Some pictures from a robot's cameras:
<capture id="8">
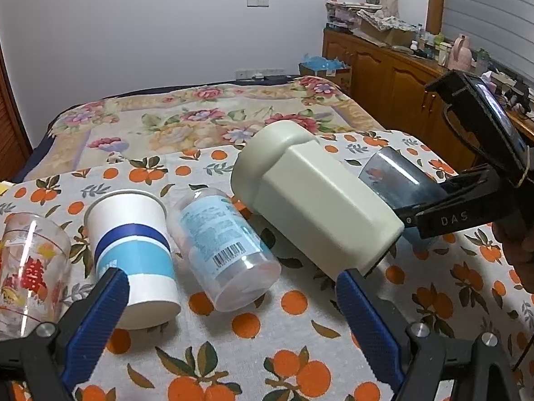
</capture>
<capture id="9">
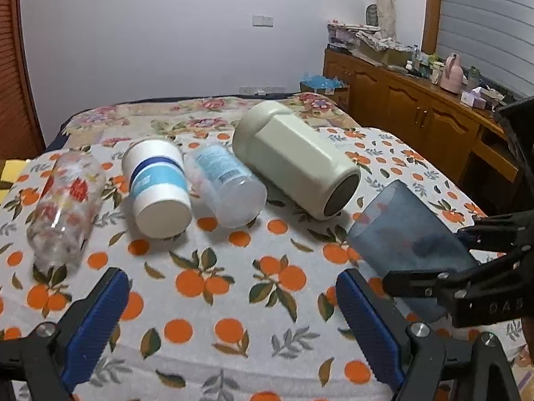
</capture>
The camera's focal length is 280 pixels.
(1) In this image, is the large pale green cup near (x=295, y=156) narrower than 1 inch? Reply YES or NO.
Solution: NO
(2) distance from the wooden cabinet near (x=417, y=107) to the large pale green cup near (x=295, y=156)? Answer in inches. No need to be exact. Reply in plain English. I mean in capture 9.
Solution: Straight line: 60 inches.
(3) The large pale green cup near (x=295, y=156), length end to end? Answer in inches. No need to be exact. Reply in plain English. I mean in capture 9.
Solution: Maybe 6 inches.
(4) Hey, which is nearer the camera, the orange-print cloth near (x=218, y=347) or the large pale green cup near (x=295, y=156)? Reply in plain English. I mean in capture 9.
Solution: Looks like the orange-print cloth.
